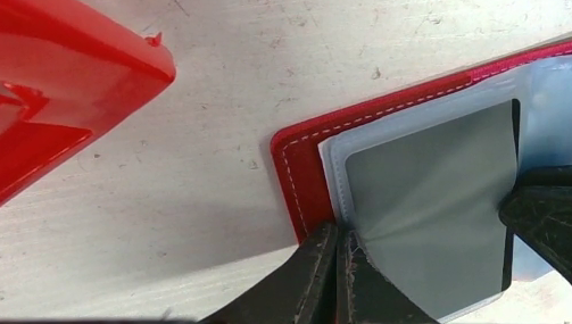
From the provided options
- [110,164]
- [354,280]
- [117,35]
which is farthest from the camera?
[110,164]

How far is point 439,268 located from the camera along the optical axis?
164mm

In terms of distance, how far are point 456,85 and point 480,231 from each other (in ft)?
0.19

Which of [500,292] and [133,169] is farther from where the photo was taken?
[500,292]

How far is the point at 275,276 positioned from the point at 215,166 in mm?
40

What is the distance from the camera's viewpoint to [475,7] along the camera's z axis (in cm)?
12.2

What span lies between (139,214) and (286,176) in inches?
1.51

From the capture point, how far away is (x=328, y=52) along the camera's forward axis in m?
0.12

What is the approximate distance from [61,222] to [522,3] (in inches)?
5.12

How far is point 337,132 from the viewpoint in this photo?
0.13 meters

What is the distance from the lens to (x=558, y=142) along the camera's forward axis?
0.15m

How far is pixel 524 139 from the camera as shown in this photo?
14.4 centimetres

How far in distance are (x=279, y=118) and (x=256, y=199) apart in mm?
25

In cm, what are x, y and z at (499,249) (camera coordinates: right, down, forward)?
(7.7, 3.1, 16.7)

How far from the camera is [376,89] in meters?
0.13

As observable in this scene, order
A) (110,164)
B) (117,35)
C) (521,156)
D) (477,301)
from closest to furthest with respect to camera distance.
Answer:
(117,35)
(110,164)
(521,156)
(477,301)

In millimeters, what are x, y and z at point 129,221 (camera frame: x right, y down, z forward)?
(-39, 15, 132)

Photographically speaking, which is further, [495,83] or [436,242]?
[436,242]

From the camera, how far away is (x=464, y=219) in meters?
0.15

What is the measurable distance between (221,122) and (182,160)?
14mm

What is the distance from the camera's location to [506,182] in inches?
5.93

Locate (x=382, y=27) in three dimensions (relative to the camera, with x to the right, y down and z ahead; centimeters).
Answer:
(2.4, -3.3, 11.9)
